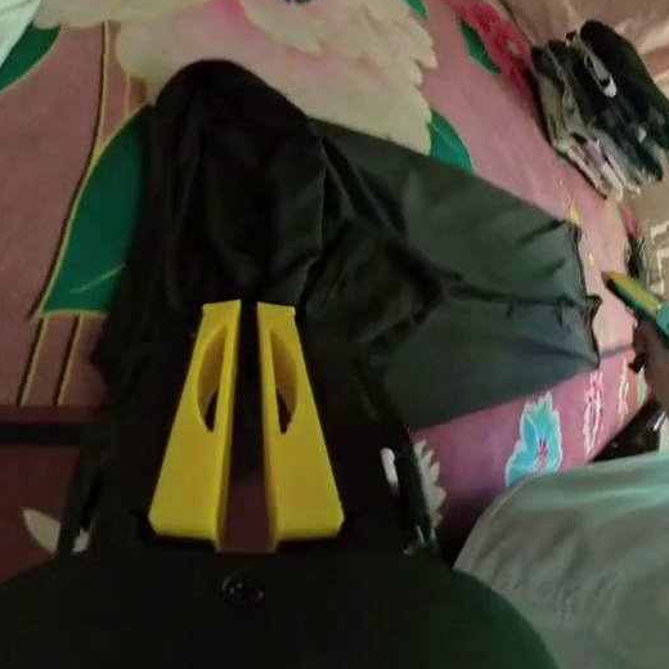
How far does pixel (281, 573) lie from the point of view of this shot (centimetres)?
5.0 centimetres.
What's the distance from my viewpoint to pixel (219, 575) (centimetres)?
4.7 centimetres.
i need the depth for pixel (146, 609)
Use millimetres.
40 millimetres.
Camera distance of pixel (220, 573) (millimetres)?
48 millimetres.
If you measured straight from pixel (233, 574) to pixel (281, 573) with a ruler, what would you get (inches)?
0.3 inches.
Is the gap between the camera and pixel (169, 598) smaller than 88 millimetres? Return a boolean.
True
